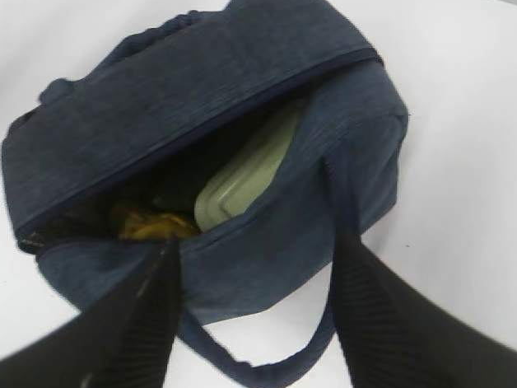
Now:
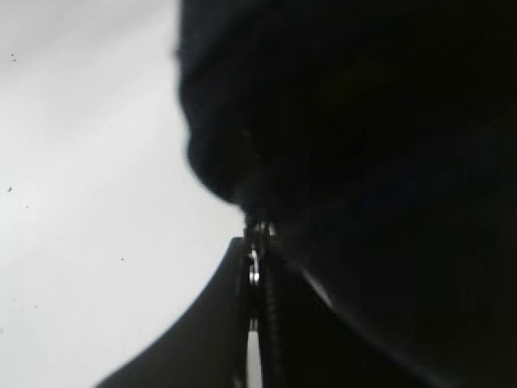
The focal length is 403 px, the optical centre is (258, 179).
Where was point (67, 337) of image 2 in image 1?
[30, 340]
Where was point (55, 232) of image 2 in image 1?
[18, 294]
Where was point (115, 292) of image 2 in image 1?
[49, 316]
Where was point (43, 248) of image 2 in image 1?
[13, 303]
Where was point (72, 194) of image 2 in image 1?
[24, 274]
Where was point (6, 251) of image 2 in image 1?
out of view
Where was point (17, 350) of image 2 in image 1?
[7, 351]
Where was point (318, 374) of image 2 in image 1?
on the gripper
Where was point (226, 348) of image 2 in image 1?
on the gripper
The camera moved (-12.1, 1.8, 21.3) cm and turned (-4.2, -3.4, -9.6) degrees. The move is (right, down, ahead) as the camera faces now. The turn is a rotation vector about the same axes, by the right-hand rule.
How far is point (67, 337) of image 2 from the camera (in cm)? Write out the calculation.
Match in image 1: (30, 340)
Lens distortion: small
Corrected for the turn = (30, 340) rotated by (4.2, 3.4, 9.6) degrees = (45, 267)
Shift in y = 267 - 337 = -70 px
Pixels from centre = 267 - 179 = 88 px
Depth = (focal length * move down - pixels from centre * move ahead) / shift = (403 * 1.8 - 88 * 21.3) / (-70) = (725.4 - 1874.4) / (-70) = -1149 / (-70) = 16.4 cm
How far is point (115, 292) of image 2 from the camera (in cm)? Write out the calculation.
Match in image 1: (49, 316)
Lens distortion: small
Corrected for the turn = (49, 316) rotated by (4.2, 3.4, 9.6) degrees = (66, 248)
Shift in x = 66 - 115 = -49 px
Pixels from centre = 66 - 258 = -192 px
Depth = (focal length * move right - pixels from centre * move ahead) / shift = (403 * (-12.1) - (-192) * 21.3) / (-49) = (-4876.3 - (-4089.6)) / (-49) = -786.7 / (-49) = 16.1 cm
